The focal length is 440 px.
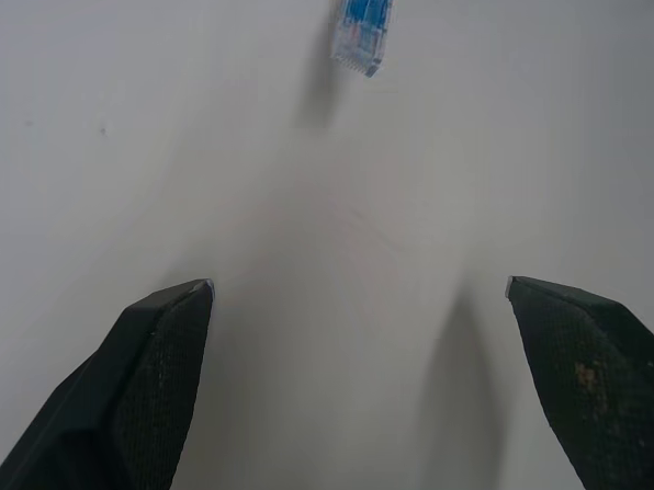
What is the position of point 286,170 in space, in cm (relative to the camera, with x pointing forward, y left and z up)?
(12.8, 1.2, 2.2)

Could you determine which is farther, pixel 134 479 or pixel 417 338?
pixel 417 338

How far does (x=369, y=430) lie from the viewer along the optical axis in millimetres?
109

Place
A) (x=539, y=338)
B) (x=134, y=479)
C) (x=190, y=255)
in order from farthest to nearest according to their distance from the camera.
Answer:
(x=190, y=255), (x=539, y=338), (x=134, y=479)

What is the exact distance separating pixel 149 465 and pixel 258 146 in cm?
9.0

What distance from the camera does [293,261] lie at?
0.390 feet

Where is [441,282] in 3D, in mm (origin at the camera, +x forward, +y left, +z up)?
(127, -34, -11)

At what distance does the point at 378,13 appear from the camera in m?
0.112

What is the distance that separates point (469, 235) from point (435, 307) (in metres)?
0.027

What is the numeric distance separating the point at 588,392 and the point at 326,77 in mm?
115

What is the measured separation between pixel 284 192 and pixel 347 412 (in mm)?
63

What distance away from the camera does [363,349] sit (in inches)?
4.54

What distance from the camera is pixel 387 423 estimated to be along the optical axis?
0.362 feet

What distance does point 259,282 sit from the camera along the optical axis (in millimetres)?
114

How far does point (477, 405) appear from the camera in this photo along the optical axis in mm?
116

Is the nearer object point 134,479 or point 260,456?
point 134,479

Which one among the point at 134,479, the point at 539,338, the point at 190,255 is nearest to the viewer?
the point at 134,479

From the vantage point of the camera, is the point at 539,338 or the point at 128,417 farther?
the point at 539,338

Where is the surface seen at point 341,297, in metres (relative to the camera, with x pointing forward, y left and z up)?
(0.119, -0.004, -0.014)

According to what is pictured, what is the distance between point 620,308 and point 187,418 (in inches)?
3.13

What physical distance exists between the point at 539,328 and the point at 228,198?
0.083 m

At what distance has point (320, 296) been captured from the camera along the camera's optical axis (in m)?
0.117

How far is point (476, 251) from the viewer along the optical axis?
13.3 cm
